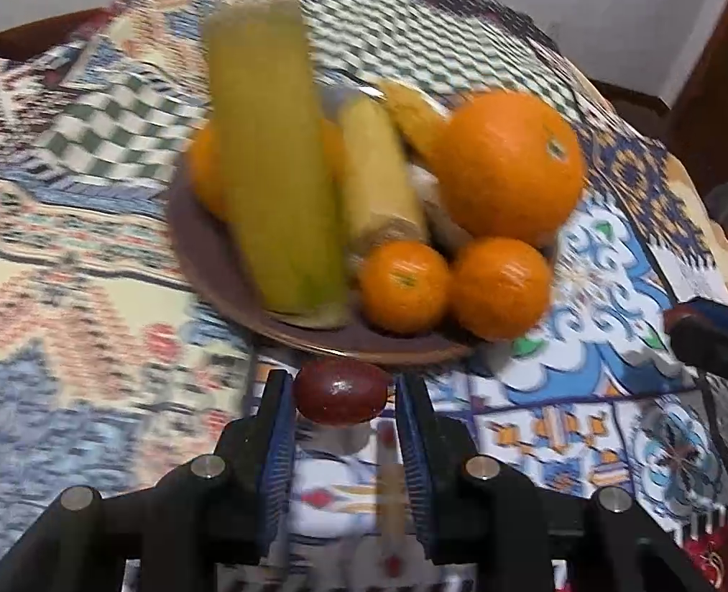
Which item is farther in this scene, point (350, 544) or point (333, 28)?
point (333, 28)

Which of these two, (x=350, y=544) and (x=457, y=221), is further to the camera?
(x=457, y=221)

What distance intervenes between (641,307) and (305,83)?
192mm

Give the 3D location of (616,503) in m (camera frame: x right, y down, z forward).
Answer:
(0.046, 0.038, 0.065)

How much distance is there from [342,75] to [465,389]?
249 millimetres

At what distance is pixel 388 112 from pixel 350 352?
132mm

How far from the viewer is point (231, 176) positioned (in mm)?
130

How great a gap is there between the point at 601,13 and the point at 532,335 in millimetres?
1840

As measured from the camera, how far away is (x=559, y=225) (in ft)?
0.49

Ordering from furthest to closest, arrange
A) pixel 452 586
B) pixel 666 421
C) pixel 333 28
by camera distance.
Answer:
pixel 333 28, pixel 666 421, pixel 452 586

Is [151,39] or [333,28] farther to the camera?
[333,28]

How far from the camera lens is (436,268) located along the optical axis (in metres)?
0.15

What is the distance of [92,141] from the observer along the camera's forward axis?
198mm

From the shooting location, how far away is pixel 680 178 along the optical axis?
0.31 m

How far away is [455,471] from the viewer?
8.1cm

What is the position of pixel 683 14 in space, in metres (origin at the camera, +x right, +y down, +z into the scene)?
(1.478, -1.238, 1.296)

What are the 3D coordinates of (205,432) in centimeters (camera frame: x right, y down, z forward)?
(-5.3, 4.6, 13.7)

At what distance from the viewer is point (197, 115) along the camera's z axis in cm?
24.5

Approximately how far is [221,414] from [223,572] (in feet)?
0.18

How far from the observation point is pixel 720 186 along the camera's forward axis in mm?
1282

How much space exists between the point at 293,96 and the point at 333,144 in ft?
0.20

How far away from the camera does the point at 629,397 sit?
0.17 meters

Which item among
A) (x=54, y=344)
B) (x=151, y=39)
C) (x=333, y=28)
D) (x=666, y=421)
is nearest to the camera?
(x=54, y=344)
